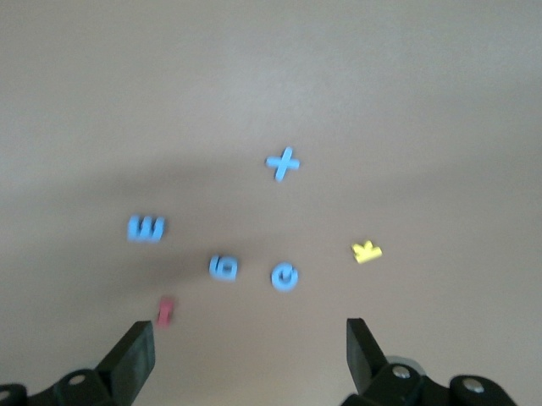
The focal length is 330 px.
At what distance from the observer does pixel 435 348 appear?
1.496 ft

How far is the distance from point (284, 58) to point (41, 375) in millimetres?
458

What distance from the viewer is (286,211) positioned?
38.2cm

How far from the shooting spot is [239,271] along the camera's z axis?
0.39 m

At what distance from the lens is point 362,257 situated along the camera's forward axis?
0.40 m

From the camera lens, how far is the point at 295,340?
42.1cm

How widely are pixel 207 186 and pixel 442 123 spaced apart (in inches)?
11.22

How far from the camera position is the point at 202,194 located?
0.36 meters

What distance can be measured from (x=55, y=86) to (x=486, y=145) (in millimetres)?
486

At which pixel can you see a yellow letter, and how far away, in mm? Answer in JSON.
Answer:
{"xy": [367, 250], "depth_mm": 399}

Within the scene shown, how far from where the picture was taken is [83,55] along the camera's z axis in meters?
0.32

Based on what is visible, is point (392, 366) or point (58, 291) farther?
point (58, 291)

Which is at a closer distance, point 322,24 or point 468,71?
point 322,24

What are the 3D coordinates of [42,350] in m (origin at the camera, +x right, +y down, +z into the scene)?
(-0.267, 0.170, 0.376)

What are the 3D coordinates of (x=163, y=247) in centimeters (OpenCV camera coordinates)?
(-12.4, 4.9, 37.1)

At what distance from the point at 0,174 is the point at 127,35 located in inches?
7.53

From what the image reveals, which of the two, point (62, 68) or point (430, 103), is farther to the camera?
point (430, 103)

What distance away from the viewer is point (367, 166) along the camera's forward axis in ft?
1.26
